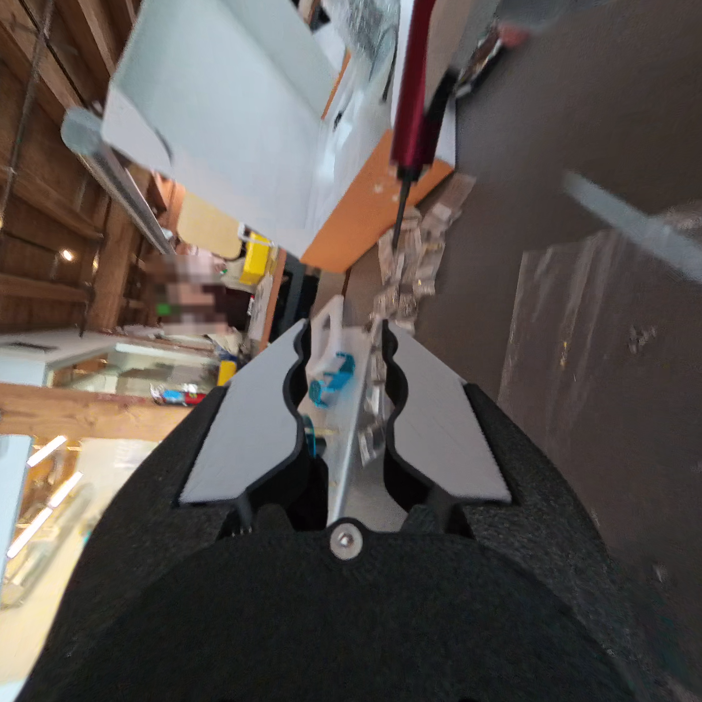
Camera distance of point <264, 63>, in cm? 49.5cm or so.
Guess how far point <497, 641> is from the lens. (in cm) Point <497, 641> sits about 4.1cm away.
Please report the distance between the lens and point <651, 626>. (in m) Around 0.133m.
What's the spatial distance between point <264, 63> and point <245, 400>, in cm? Straight line: 65.4cm.
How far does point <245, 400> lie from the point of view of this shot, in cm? Somewhere near 8.7cm.
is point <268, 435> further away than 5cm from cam Yes.
